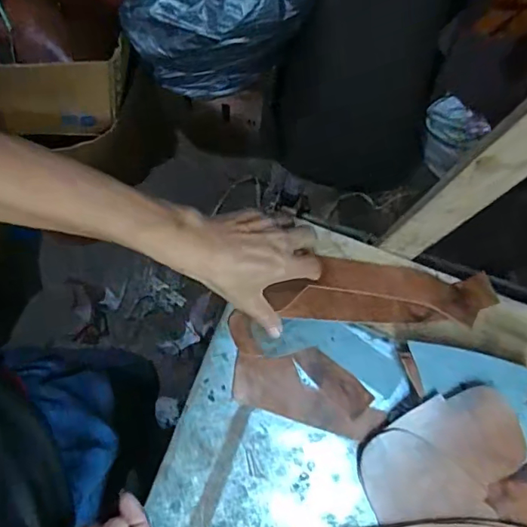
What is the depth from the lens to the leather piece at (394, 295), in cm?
49.4
